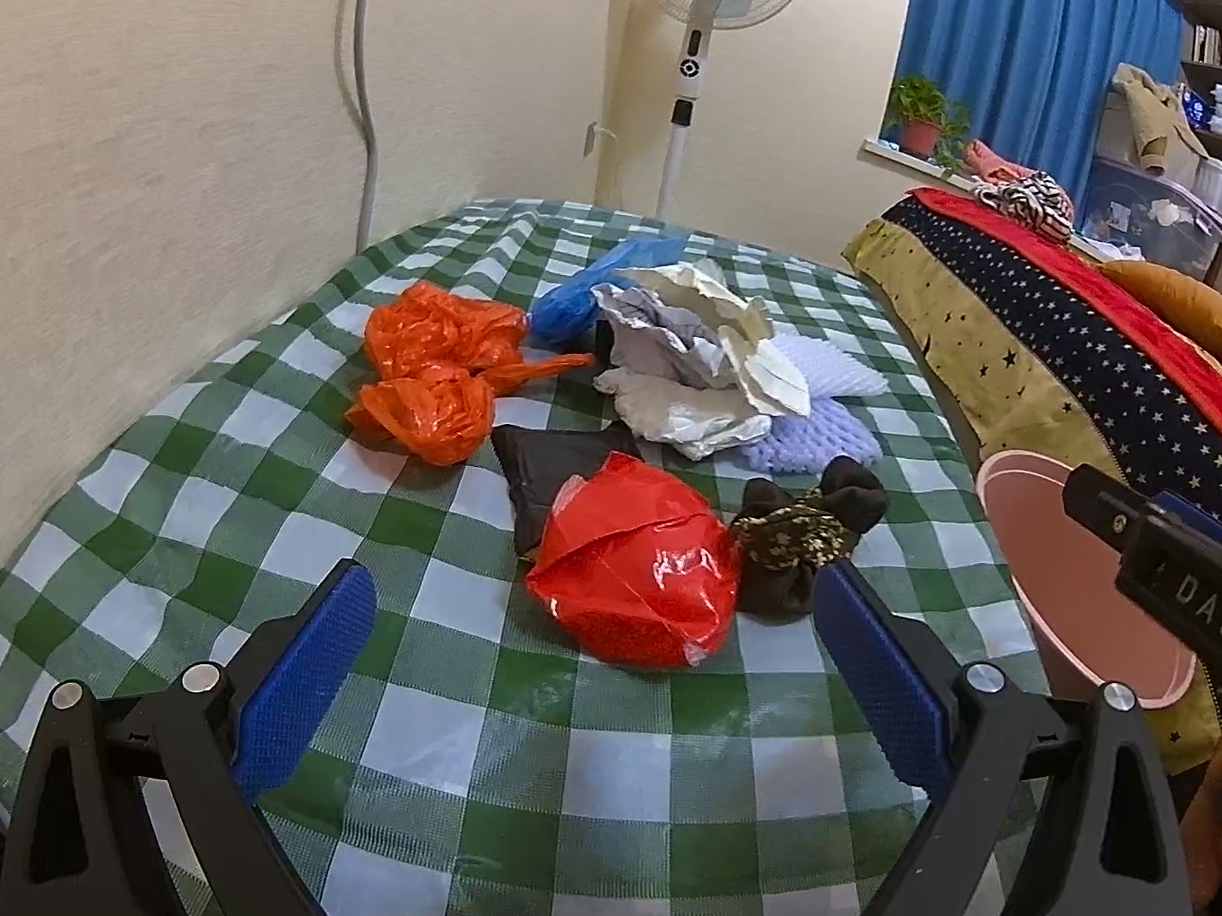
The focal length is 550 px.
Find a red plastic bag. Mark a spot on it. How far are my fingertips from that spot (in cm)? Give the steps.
Where the fingertips would meet: pixel (595, 552), depth: about 13.1 cm
Red plastic bag: pixel (633, 567), depth: about 18.3 cm
Forward = object depth - fingertip depth = 18.3 - 13.1 = 5.2 cm
Right of the fingertips: about 1.3 cm
Down from the fingertips: about 2.0 cm
Straight-line distance = sqrt(forward^2 + right^2 + down^2) = sqrt(5.2^2 + 1.3^2 + 2.0^2) = 5.7 cm
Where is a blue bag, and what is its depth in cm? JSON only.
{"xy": [579, 298], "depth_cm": 31.5}
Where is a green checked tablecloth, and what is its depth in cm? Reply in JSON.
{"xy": [418, 720], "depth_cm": 14.5}
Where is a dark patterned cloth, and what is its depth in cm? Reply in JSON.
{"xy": [803, 540], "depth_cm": 19.5}
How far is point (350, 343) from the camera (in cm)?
29.9
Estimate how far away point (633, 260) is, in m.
0.321
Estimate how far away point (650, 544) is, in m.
0.188
